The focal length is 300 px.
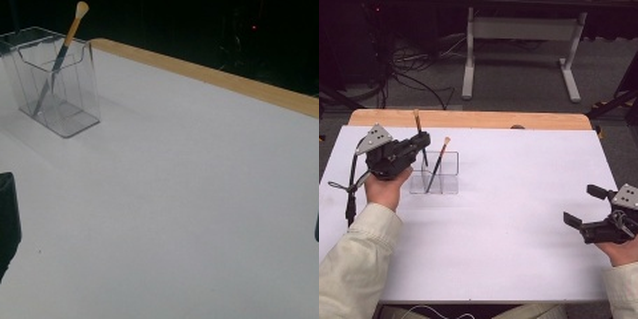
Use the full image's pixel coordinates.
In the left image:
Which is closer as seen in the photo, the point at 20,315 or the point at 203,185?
the point at 20,315

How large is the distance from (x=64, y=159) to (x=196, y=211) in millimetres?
158

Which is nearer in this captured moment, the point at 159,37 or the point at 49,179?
the point at 49,179

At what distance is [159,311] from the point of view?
0.660ft

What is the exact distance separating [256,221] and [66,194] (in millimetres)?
176

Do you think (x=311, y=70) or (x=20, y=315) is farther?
(x=311, y=70)

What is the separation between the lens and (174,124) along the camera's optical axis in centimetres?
39.3

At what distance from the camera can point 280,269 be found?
22.8 centimetres

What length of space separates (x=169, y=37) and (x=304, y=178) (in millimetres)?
1482

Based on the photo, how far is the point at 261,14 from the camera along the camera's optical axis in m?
1.934

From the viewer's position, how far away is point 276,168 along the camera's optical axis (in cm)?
32.1

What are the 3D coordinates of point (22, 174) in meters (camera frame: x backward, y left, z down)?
(-0.313, 0.145, 0.016)

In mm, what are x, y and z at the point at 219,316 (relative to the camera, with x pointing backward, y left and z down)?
(-199, -39, 103)

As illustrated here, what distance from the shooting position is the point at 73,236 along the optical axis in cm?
24.9

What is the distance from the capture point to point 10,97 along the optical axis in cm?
46.2

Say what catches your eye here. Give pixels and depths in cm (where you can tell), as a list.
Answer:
- leaning brush [64,42]: 35.7 cm
- clear holder [60,99]

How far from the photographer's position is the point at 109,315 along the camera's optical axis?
0.198m

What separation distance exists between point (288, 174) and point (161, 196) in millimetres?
132
